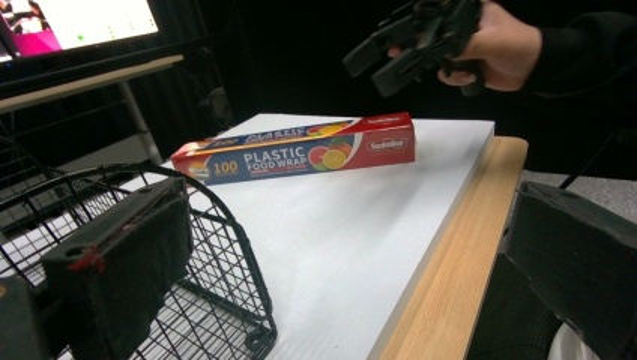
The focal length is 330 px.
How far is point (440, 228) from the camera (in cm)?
31.7
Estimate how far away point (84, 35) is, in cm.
151.9
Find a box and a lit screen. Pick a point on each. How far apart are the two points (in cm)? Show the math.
Box: at (301, 150), depth ≈ 44.3 cm
Lit screen: at (83, 18), depth ≈ 150.2 cm
Difference across the image ≈ 128.5 cm
Depth difference = 150.2 - 44.3 = 105.9 cm
Distance = √(difference across the image² + depth difference²) = √(128.5² + 105.9²) = 166.5 cm
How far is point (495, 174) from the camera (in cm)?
39.7
